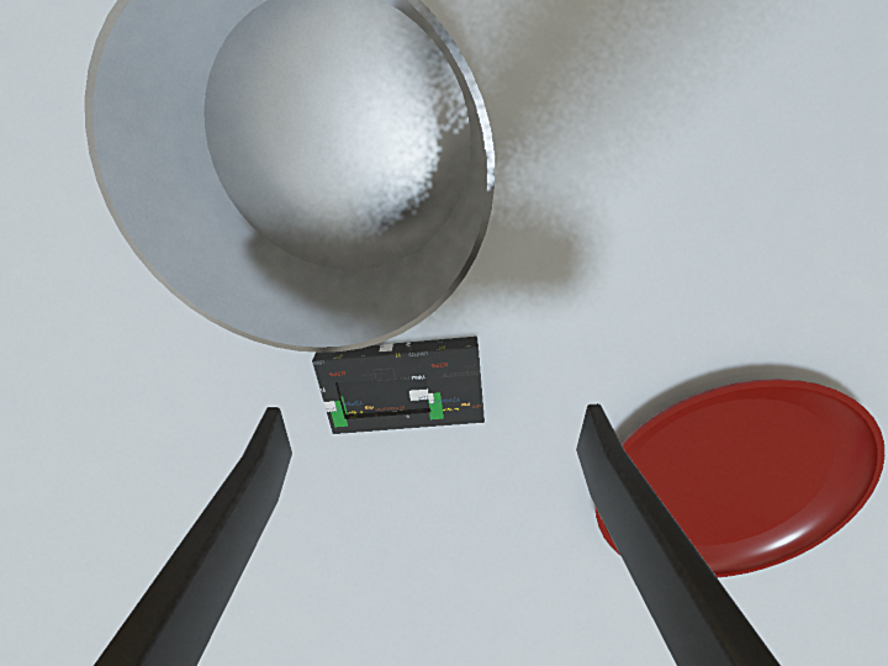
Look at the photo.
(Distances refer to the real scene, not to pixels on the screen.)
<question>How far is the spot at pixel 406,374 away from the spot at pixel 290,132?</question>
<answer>11.9cm</answer>
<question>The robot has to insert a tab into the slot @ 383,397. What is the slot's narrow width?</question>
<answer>2.4cm</answer>
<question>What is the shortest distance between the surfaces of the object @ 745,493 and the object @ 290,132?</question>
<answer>14.5cm</answer>
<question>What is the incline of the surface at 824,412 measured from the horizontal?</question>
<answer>21°</answer>
